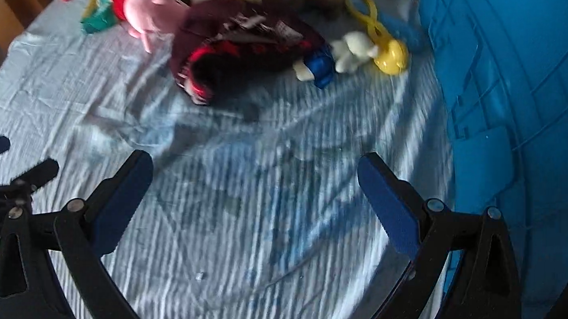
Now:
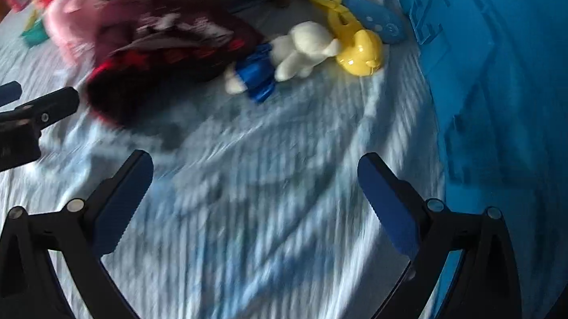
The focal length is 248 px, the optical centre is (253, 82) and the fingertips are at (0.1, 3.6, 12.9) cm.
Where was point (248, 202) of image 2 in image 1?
[313, 161]
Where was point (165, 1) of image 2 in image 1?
[252, 5]
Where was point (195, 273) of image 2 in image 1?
[268, 222]
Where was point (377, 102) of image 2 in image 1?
[403, 94]
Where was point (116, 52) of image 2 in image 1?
[211, 41]
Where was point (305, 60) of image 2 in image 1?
[354, 60]
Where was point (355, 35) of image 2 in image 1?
[388, 43]
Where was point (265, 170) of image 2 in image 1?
[325, 138]
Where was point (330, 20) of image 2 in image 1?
[369, 32]
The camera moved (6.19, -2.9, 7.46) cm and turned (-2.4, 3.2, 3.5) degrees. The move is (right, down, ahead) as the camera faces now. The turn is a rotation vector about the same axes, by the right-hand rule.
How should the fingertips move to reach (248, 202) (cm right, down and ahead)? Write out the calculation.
Match in image 1: (313, 161)
Lens distortion: too large to triangulate
Depth ≈ 19.4 cm
Right of the camera ≈ -0.4 cm
Down from the camera ≈ 10.3 cm
Offset = (right, down, depth) − fingertips = (-0.4, 10.3, 19.4) − (0.1, 3.6, 12.9) = (-0.5, 6.7, 6.5) cm
Between the fingers? no
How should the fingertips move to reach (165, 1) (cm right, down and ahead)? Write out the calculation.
Match in image 1: (252, 5)
Lens distortion: too large to triangulate
Depth ≈ 20.7 cm
Right of the camera ≈ -8.0 cm
Down from the camera ≈ -7.4 cm
Offset = (right, down, depth) − fingertips = (-8.0, -7.4, 20.7) − (0.1, 3.6, 12.9) = (-8.1, -11.0, 7.8) cm
Between the fingers? no
